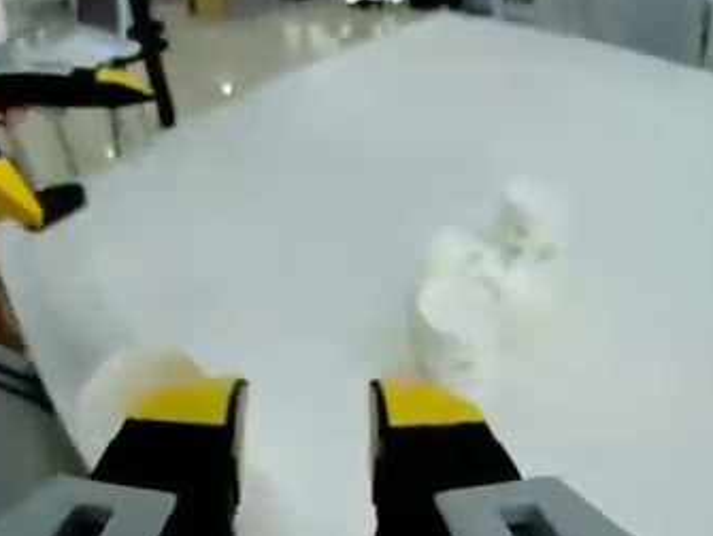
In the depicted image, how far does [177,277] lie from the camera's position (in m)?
0.414

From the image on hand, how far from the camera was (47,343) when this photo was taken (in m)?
0.347

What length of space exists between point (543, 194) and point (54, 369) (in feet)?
1.430

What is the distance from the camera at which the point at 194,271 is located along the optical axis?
1.371ft

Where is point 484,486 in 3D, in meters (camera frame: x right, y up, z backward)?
(0.024, -0.041, -0.075)

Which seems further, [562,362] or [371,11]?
[371,11]

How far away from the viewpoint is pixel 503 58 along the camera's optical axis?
80.5 cm

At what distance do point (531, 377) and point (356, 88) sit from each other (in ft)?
1.907

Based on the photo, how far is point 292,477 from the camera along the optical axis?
0.271 metres

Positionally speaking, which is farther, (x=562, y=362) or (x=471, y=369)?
(x=562, y=362)

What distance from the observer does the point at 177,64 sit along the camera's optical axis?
347.5 centimetres

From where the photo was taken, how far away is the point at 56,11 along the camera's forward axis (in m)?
3.915

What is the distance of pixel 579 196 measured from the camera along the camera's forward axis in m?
0.462

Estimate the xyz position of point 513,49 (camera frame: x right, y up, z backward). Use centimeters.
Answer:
(35.2, 44.7, -84.6)

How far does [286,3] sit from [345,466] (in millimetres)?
5261

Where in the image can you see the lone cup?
(143,381)

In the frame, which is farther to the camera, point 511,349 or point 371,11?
point 371,11

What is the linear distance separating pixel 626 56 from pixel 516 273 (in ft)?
2.780
